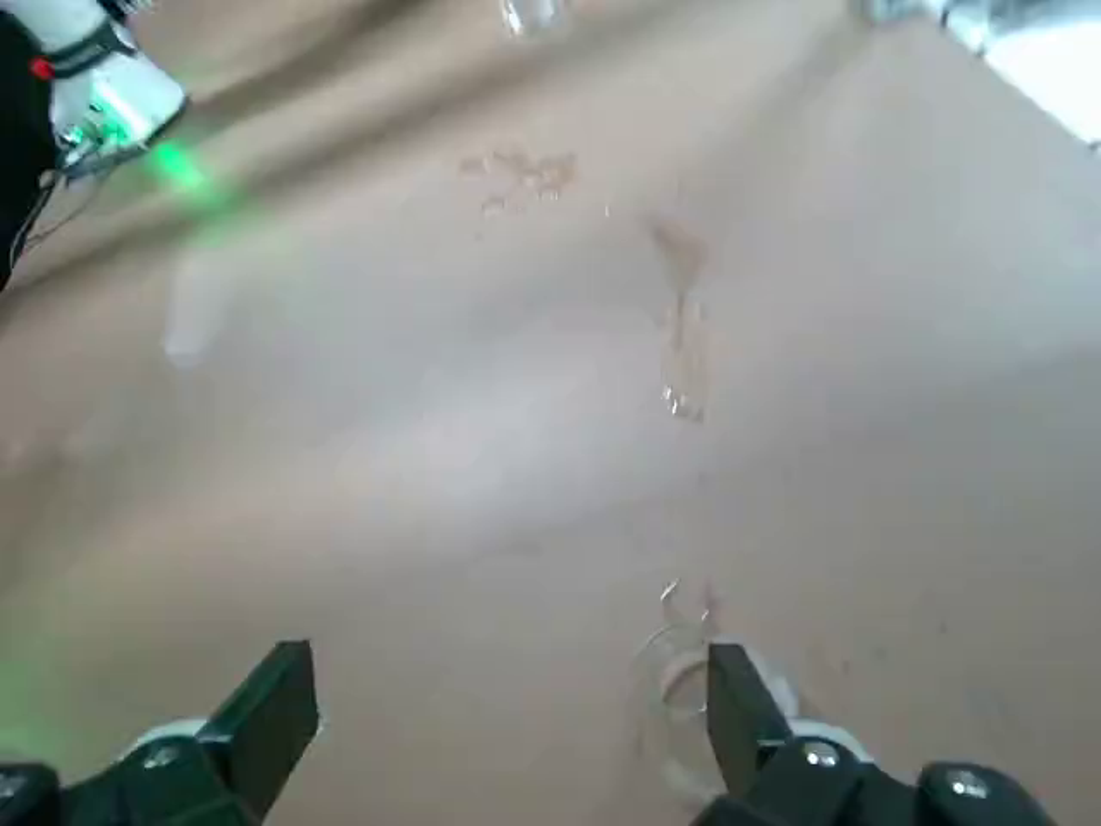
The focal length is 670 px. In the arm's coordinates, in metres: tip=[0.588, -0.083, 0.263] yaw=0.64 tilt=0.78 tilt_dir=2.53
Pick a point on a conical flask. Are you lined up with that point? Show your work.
Conical flask: at (682, 699)
Going straight down, the gripper lands at: (683, 778)
Error right in the picture ≈ 0.003 m
Error up in the picture ≈ 0.040 m
Picture right, in the arm's axes = (cos(yaw), sin(yaw)) = (cos(0.64), sin(0.64)) = (0.802, 0.597)
Picture up, in the arm's axes = (-sin(yaw), cos(yaw)) = (-0.597, 0.802)
Move = error right × picture right + error up × picture up = 0.003 × (0.802, 0.597) + 0.040 × (-0.597, 0.802) = (-0.021, 0.034) m
Target = tip + move = (0.588, -0.083) + (-0.021, 0.034) = (0.567, -0.049) m
Length of the move = √((-0.021)² + 0.034²) = 0.040 m
Lined up (within 0.02 m)? 0.040 ≥ 0.02, so no
